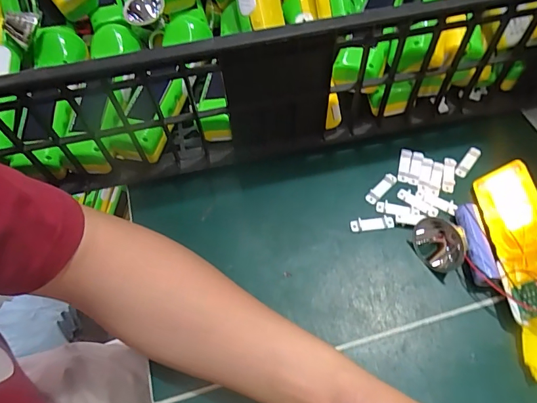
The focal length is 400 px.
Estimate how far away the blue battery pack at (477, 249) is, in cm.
32.2
